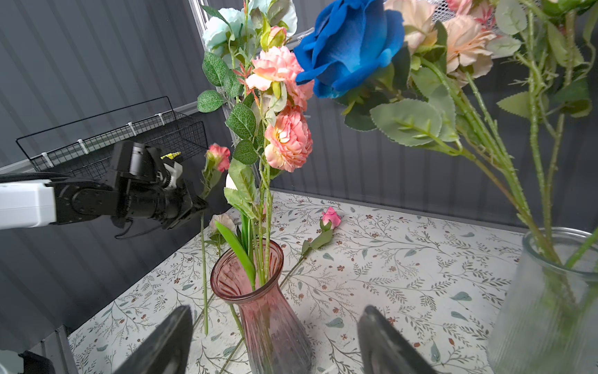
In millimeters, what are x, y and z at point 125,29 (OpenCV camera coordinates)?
(-484, -411, 598)

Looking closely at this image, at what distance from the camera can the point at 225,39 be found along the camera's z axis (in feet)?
1.01

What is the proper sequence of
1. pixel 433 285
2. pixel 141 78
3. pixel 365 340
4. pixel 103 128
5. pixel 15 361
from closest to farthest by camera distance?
pixel 365 340 < pixel 15 361 < pixel 433 285 < pixel 103 128 < pixel 141 78

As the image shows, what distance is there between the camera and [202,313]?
50.6 centimetres

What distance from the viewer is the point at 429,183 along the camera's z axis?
641mm

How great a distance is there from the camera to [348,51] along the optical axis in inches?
5.84

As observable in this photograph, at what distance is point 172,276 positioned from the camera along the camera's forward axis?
0.63m

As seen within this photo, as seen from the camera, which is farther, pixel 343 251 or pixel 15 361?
pixel 343 251

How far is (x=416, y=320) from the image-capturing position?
1.386 ft

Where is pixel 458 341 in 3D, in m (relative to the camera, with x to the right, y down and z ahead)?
(0.242, 0.222, 0.387)

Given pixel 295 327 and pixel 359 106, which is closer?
pixel 359 106

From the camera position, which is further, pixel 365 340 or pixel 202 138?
pixel 202 138

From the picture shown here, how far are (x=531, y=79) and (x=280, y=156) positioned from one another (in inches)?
10.84

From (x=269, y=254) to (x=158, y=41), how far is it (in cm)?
73.0

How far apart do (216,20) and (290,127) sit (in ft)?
0.60

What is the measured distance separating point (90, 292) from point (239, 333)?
487 mm

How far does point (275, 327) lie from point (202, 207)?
0.991ft

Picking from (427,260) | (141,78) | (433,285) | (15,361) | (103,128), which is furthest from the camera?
(141,78)

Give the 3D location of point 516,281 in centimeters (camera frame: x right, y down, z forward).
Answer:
(24.2, 9.9, 29.0)

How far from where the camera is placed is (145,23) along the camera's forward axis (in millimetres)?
637

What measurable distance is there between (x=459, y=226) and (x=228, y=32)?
0.61 metres

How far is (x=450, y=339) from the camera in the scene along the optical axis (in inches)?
15.38

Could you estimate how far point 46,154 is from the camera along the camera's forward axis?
0.48m
